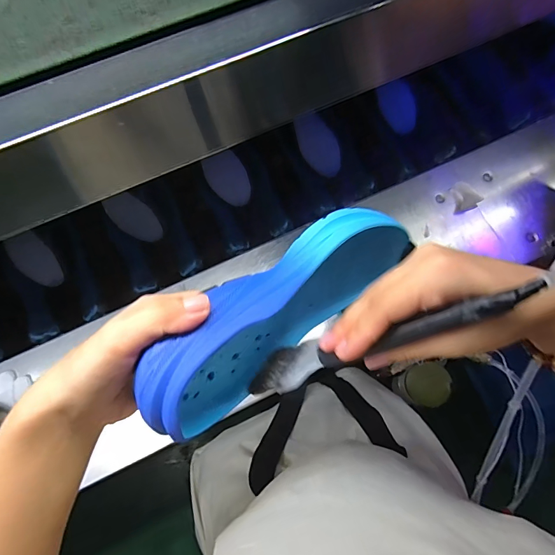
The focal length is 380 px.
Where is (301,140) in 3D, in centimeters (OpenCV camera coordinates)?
(4.8, -27.5, 76.2)

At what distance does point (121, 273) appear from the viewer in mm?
724

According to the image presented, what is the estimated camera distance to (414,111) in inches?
31.68

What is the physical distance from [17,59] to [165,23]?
4.46 inches

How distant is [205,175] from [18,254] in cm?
37.0

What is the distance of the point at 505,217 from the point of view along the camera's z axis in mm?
729

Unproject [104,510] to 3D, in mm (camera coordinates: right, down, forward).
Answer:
(-478, 645, 1050)

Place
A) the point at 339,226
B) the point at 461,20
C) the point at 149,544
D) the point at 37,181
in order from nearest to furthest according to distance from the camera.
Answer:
the point at 339,226 → the point at 461,20 → the point at 37,181 → the point at 149,544

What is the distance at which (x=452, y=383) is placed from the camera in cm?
64.4

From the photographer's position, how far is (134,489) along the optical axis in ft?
3.64

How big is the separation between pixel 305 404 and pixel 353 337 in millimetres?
368

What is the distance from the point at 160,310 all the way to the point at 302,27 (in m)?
0.24

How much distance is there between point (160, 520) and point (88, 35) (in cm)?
123.3

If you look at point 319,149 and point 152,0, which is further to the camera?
point 319,149

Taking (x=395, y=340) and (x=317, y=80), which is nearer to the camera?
(x=395, y=340)

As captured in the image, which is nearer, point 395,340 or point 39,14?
point 395,340

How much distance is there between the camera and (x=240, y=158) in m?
0.75

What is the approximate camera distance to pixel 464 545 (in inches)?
7.18

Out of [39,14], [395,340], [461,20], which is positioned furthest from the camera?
[461,20]

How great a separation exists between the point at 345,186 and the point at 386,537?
0.68 m

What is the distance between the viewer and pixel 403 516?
0.677 ft

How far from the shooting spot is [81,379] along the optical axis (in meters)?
0.20

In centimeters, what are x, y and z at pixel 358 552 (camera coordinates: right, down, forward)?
(3.8, 13.1, 18.2)
